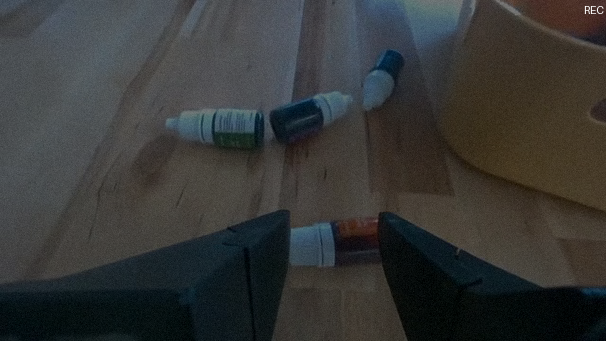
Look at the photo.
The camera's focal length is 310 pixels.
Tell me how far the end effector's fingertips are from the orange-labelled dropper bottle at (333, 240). 1.3 cm
